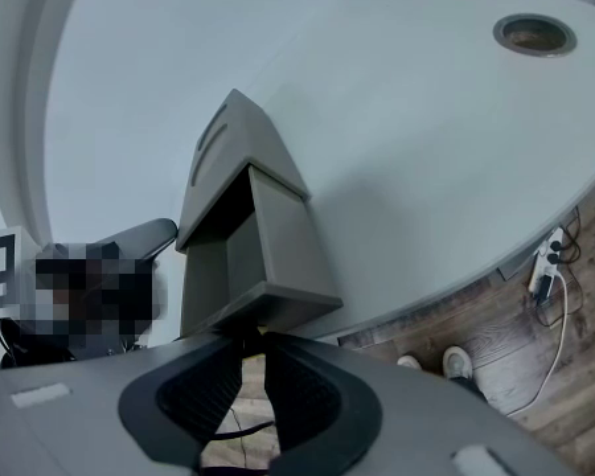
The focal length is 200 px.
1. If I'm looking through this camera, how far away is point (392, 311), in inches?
3.6
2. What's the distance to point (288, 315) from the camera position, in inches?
4.2
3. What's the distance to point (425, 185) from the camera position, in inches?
3.9
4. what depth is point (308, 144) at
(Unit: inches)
7.3
